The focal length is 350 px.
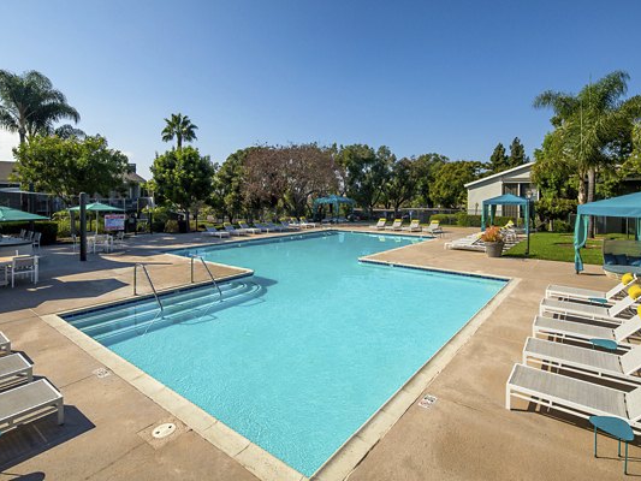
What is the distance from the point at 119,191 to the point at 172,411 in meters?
37.2

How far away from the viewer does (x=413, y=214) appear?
116 feet

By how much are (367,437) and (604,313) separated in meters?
5.08

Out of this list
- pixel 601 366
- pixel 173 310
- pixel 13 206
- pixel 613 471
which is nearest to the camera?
pixel 613 471

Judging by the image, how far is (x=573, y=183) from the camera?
23267 millimetres

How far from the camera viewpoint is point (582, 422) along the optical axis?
359 cm

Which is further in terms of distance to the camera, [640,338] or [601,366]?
[640,338]

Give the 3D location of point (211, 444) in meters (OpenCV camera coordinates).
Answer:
(-1.02, 1.90, 3.29)

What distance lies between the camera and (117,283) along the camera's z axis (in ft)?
31.7

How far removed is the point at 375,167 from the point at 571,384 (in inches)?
1336

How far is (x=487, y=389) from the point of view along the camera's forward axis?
166 inches

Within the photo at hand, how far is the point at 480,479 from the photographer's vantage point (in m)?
2.82

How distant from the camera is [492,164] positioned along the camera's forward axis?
54.2 m

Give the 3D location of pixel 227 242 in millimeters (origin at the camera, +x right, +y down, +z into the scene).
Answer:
(-5114, 82, 19387)

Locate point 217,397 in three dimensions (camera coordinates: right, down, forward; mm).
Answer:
(-1443, 2186, 4900)

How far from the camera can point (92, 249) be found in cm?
1546

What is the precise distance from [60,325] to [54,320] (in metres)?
0.38

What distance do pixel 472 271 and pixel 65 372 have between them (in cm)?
1069

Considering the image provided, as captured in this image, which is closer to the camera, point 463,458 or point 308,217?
point 463,458

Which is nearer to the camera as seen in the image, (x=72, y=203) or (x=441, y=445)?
(x=441, y=445)

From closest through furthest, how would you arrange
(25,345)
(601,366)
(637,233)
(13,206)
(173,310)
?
(601,366) → (25,345) → (173,310) → (637,233) → (13,206)

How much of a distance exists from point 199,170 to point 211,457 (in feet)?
72.6

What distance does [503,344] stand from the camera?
550cm
